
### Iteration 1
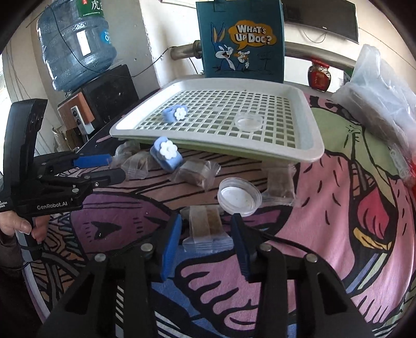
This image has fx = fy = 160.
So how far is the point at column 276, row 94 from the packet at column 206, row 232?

~315 millimeters

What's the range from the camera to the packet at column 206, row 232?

113 millimeters, roughly.

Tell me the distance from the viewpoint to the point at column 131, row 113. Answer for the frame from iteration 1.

258 millimeters from the camera.

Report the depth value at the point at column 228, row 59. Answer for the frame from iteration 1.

The point at column 228, row 59 sits about 390 millimeters away.


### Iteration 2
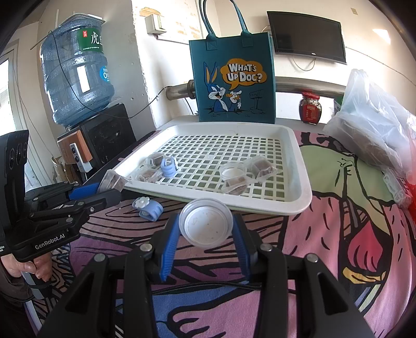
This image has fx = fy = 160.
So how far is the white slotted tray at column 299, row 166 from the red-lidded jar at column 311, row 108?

I'd say 344 millimeters.

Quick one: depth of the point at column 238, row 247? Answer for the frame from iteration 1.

It's 88 millimeters away.

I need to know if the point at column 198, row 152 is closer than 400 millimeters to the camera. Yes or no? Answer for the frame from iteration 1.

Yes.

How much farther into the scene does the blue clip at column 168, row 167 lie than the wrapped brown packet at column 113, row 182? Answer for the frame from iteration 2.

The blue clip at column 168, row 167 is 85 millimeters farther back.

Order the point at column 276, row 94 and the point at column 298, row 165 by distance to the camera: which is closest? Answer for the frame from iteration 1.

The nearer one is the point at column 298, row 165.

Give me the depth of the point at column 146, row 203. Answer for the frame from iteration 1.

About 162 millimeters from the camera.

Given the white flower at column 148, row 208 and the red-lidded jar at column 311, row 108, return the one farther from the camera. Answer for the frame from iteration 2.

My answer is the red-lidded jar.

